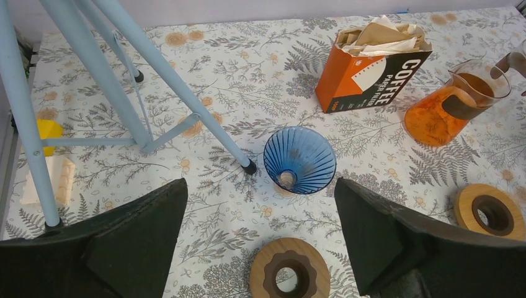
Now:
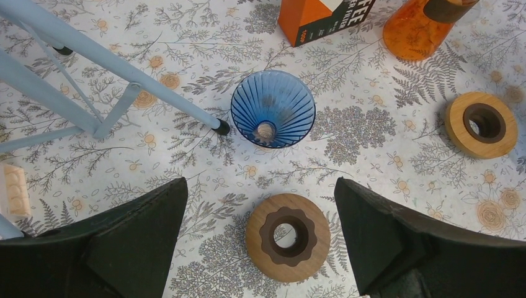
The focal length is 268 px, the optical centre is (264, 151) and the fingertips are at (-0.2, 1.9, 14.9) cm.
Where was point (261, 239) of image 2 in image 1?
[264, 276]
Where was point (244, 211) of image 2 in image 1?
[253, 247]
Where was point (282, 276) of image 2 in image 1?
out of view
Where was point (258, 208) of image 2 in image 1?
[267, 246]
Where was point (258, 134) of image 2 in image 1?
[280, 179]
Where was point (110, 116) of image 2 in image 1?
[163, 136]
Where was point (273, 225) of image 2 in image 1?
[278, 265]
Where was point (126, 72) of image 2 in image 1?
[192, 103]
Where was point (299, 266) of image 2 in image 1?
out of view
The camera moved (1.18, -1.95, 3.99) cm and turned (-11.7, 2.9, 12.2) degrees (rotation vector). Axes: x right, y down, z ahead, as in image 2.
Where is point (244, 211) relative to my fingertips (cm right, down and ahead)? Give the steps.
Match in image 1: (253, 247)
Lens distortion: small
With the camera's turn undone = (253, 247) rotated by (11.7, -2.9, -12.2) degrees = (254, 191)
Parallax in y = 191 − 211 = -20 px
Pixels from centre = 191 − 151 = 40 px
Depth = (focal length × move down − pixels from centre × move ahead) ÷ parallax = (268 × (-1.95) − 40 × 3.99) ÷ (-20) = (-522.6 − 159.6) ÷ (-20) = -682.2 ÷ (-20) = 34.1 cm
Right of the camera = (x − centre x) × depth ÷ focal length = (244 − 264) × 34.1 ÷ 268 = -2.5 cm
Down from the camera = (y − centre y) × depth ÷ focal length = (211 − 151) × 34.1 ÷ 268 = 7.6 cm
From the fingertips = (right, down, depth) − fingertips = (-2.5, 7.6, 34.1) − (-0.2, 1.9, 14.9) = (-2.3, 5.7, 19.2) cm
Between the fingers? no
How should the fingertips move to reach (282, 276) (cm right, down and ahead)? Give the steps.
Match in image 1: out of view, so can't triangulate
Estimated depth ≈ 29.9 cm
Right of the camera = (x − centre x) × depth ÷ focal length = (282 − 264) × 29.9 ÷ 268 = 2.0 cm
Down from the camera = (y − centre y) × depth ÷ focal length = (276 − 151) × 29.9 ÷ 268 = 13.9 cm
From the fingertips = (right, down, depth) − fingertips = (2.0, 13.9, 29.9) − (-0.2, 1.9, 14.9) = (2.2, 12.0, 15.0) cm
Between the fingers? no
